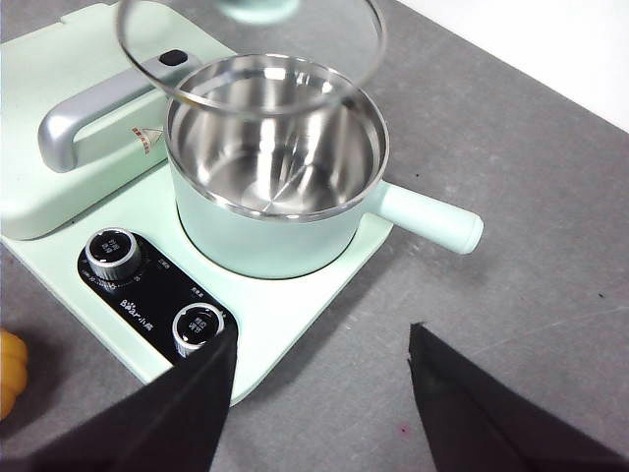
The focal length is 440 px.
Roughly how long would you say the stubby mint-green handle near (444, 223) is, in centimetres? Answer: 7.7 centimetres
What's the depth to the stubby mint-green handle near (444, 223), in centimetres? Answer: 31.8 centimetres
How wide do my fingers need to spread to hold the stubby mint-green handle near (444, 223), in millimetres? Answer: 29 millimetres
